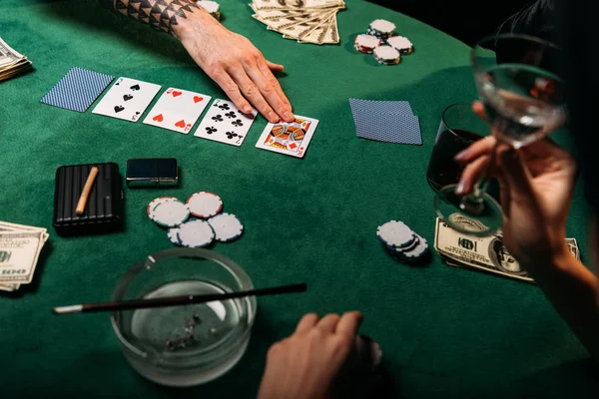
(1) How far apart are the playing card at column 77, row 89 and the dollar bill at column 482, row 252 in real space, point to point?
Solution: roughly 0.507 m
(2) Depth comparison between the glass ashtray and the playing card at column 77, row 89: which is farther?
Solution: the playing card
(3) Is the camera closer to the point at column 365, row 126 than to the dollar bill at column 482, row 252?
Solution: no
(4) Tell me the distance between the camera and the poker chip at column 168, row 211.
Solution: roughly 0.825 m
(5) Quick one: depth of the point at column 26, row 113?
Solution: roughly 0.929 m
